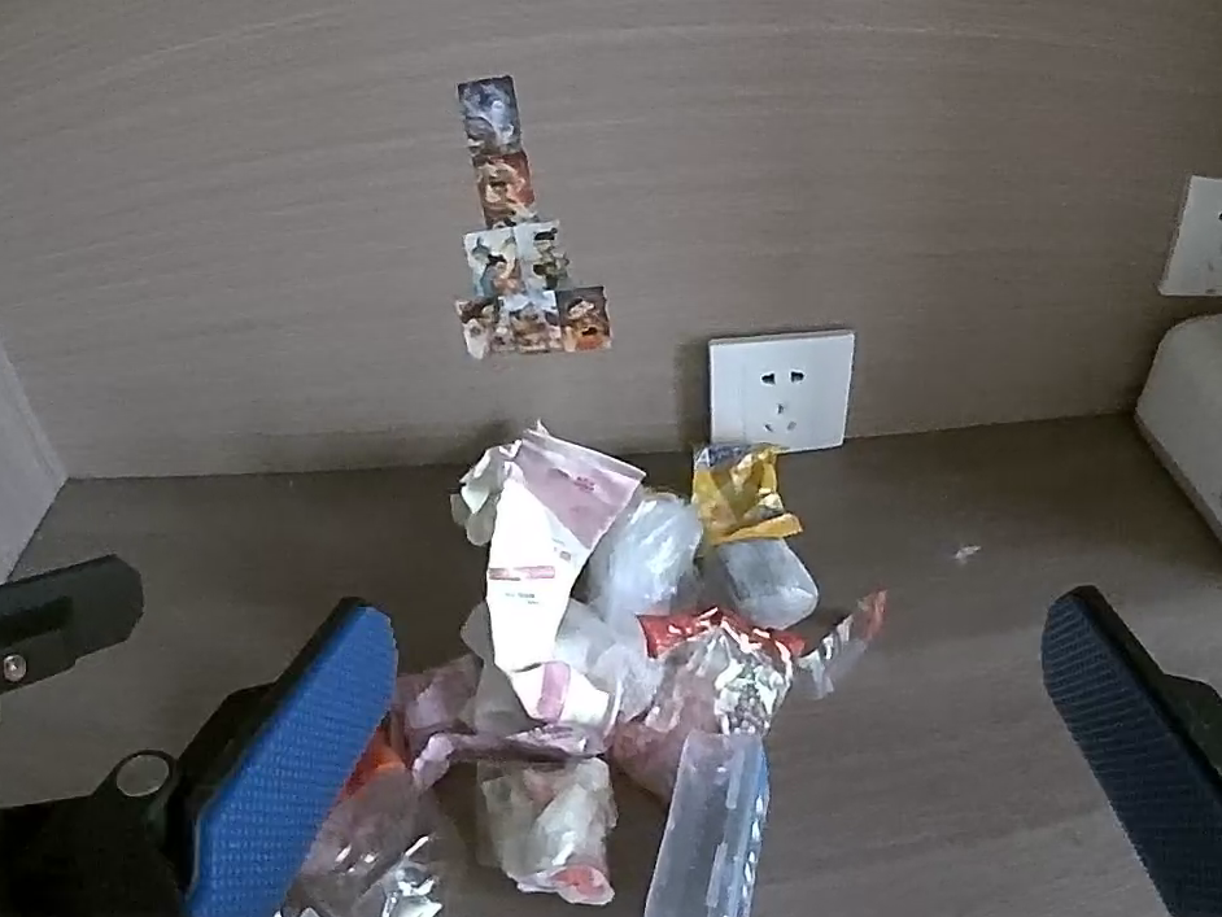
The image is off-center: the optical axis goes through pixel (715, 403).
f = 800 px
From the gripper camera's point of view, where exactly is the wall socket? Please answer with x, y, z in cm using the axes x right, y down, z forward. 4.0, 0.1, 47.3
Tell me the x, y and z of the yellow wrapper as seen from the camera, in cm, with x right, y down, z forward. 1.4, 6.1, 45.2
